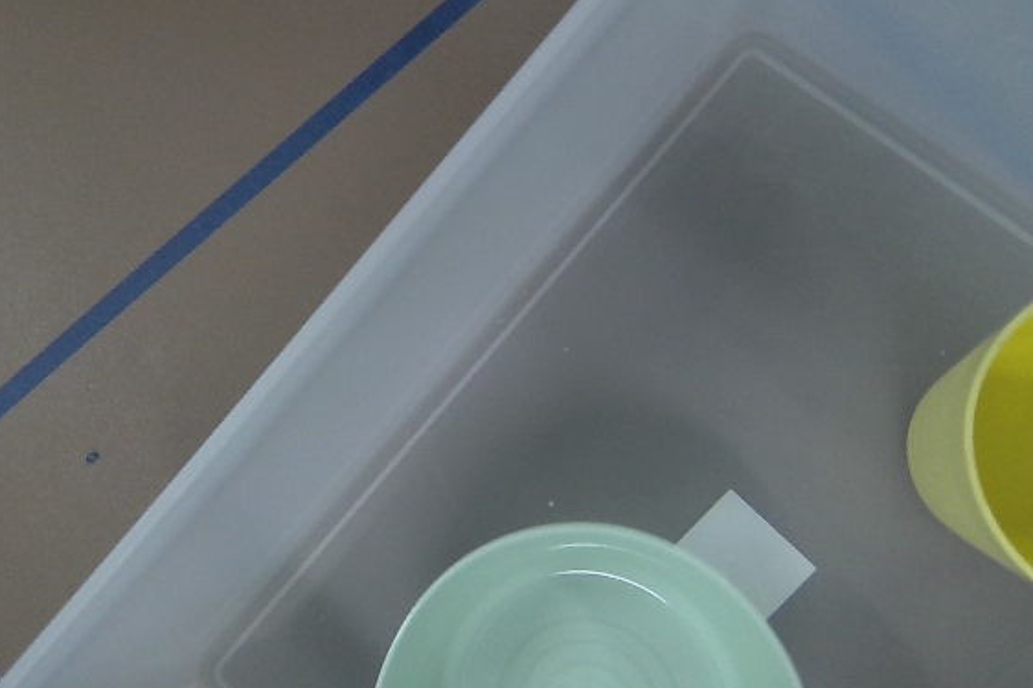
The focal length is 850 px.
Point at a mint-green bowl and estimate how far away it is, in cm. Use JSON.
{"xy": [594, 661], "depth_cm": 26.1}
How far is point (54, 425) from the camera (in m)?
0.33
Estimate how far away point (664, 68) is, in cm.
27.4
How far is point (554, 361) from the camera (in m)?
0.29
